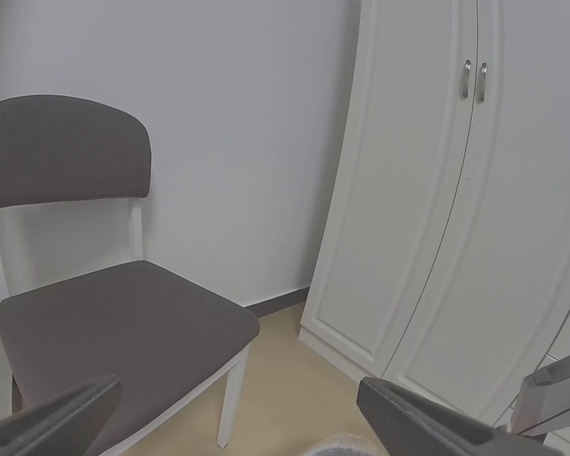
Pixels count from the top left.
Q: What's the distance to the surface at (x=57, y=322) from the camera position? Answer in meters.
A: It's roughly 0.304 meters from the lens.
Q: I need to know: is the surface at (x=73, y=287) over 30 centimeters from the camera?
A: yes
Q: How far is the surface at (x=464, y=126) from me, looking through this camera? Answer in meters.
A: Depth: 0.654 meters.
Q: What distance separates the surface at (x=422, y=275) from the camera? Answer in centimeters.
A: The depth is 75.7 centimeters.
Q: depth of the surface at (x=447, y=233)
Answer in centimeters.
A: Looks like 70.6 centimeters.
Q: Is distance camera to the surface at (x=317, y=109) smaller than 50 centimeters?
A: no
